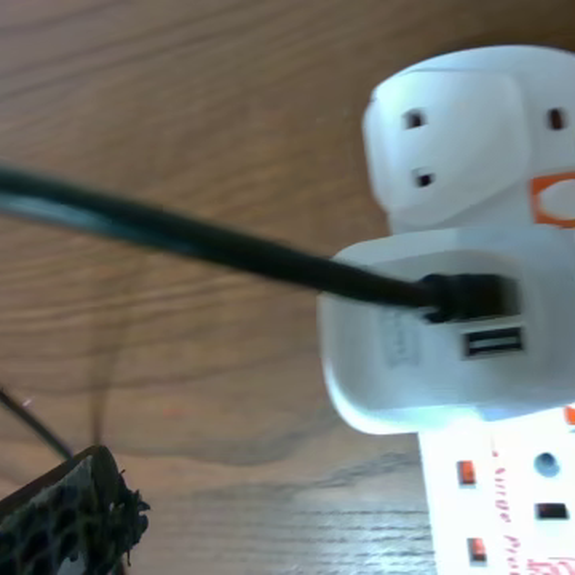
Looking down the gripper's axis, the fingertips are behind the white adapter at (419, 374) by 0.033m.
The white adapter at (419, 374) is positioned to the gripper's right.
